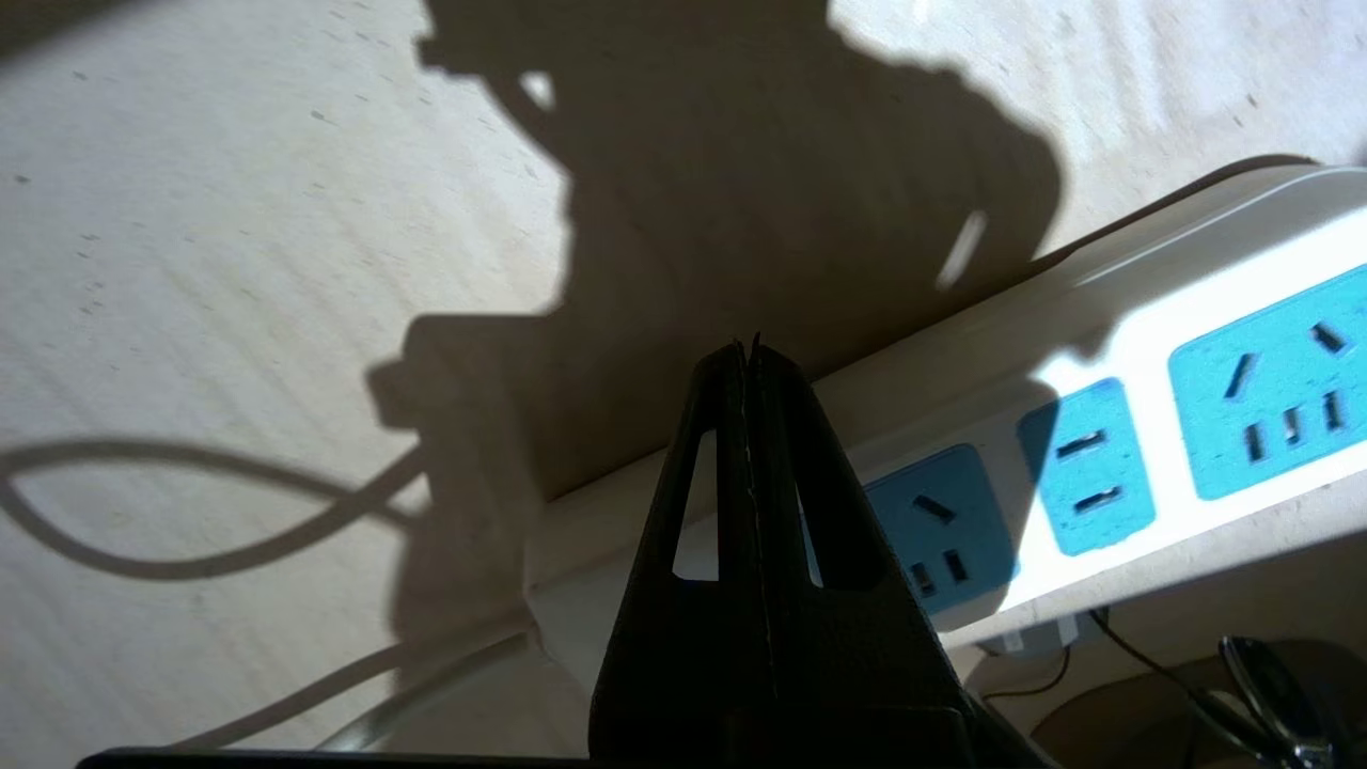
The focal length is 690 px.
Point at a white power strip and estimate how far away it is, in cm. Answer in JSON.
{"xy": [1251, 241], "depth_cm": 11.4}
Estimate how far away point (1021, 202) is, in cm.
13.5
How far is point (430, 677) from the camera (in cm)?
18.0
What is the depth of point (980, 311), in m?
0.137
